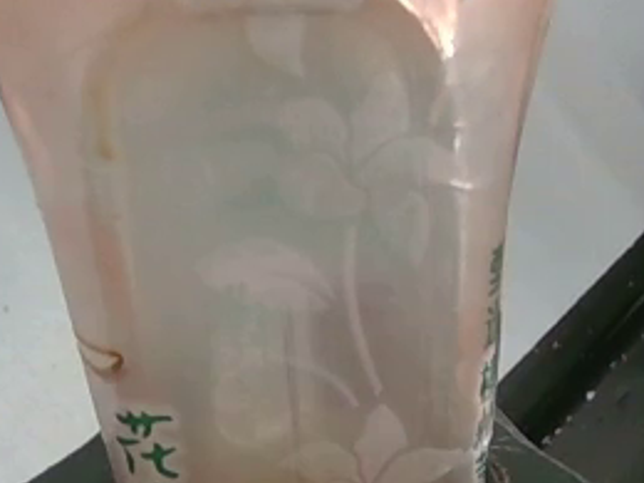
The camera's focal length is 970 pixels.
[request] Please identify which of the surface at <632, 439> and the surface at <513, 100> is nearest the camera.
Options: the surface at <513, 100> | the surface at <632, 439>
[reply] the surface at <513, 100>
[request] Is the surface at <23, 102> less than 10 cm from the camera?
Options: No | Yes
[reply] Yes
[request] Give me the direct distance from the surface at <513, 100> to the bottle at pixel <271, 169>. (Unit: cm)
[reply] 2.1 cm
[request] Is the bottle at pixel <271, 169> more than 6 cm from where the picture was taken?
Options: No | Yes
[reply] Yes
